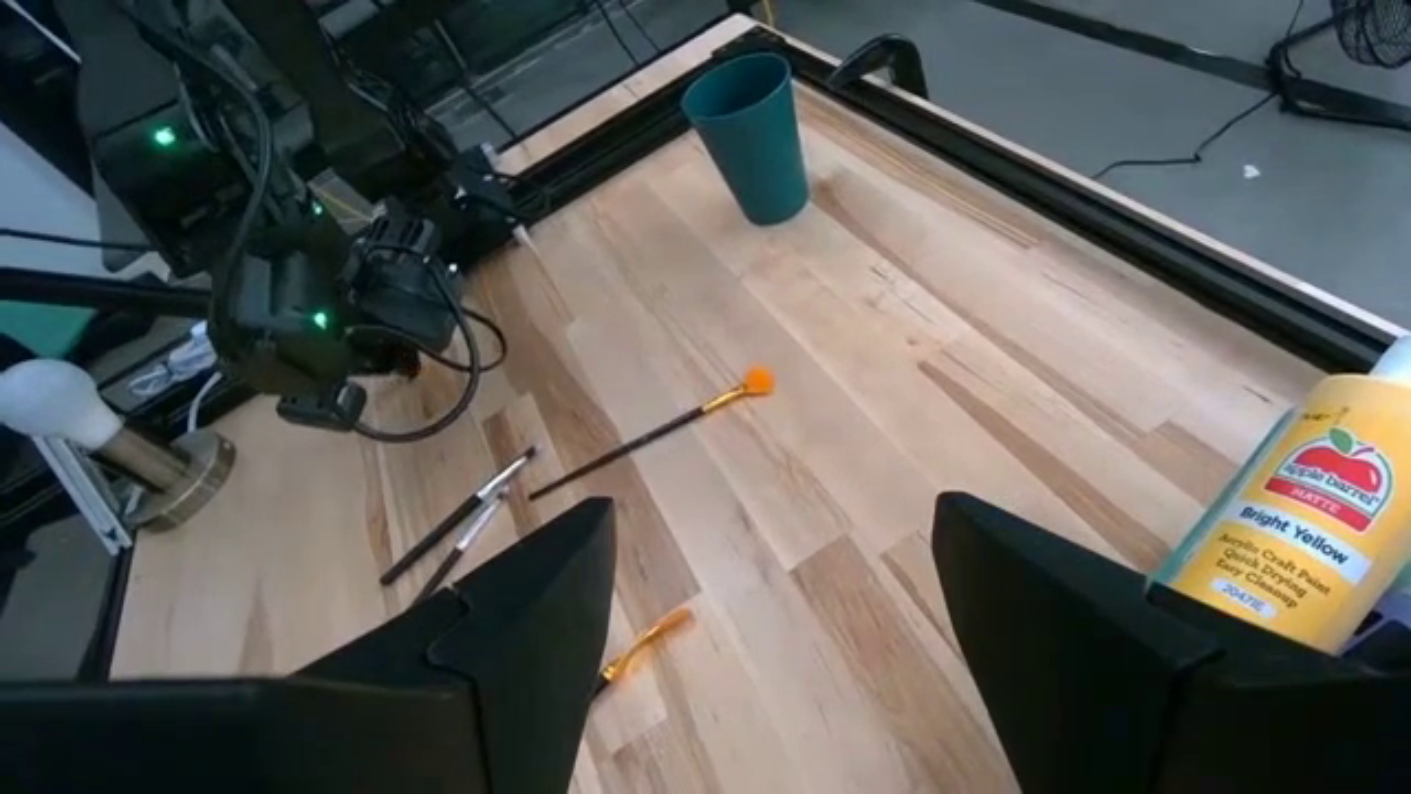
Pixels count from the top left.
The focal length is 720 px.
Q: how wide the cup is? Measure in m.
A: About 0.065 m.
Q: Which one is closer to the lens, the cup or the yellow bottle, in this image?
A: The yellow bottle.
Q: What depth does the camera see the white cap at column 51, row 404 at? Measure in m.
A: About 0.532 m.
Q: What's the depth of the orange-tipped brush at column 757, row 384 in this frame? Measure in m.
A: About 0.469 m.
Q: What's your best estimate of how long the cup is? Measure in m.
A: About 0.123 m.
